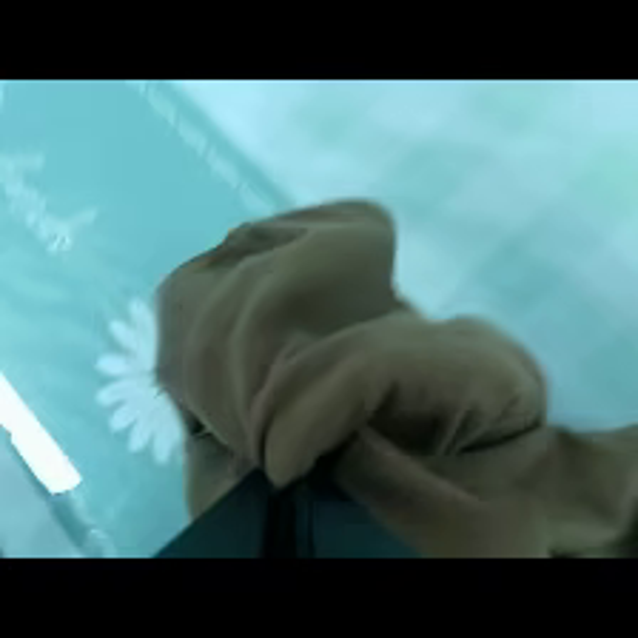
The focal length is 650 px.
Q: Tell me the distance from the camera to the point at <499, 240>.
A: 38.3 cm
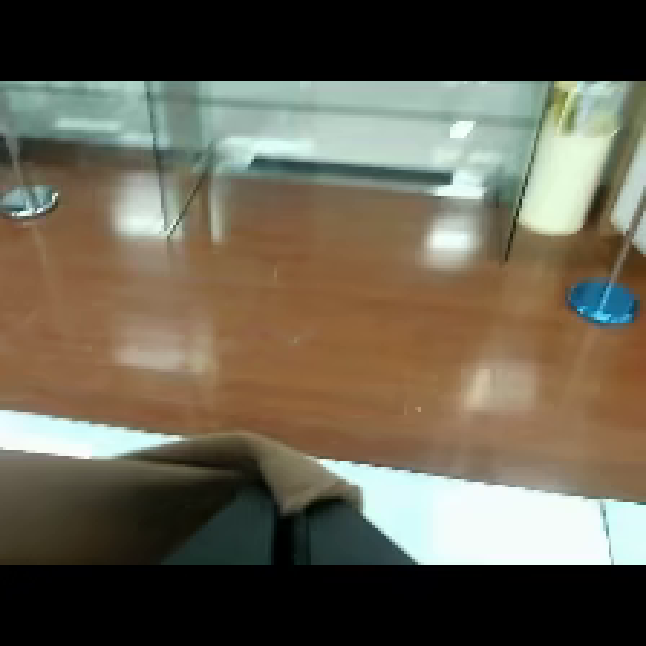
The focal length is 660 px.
Q: Tell me the distance from the camera to the point at <93, 307>.
A: 112.9 cm
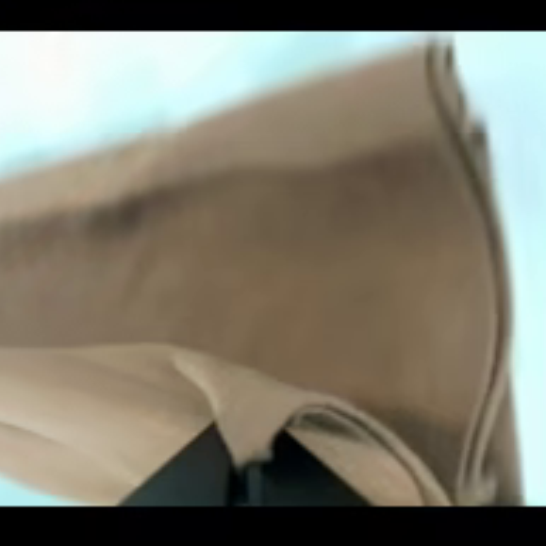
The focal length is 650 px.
Q: Tell me the distance from the camera to the point at <507, 451>.
A: 20.6 cm
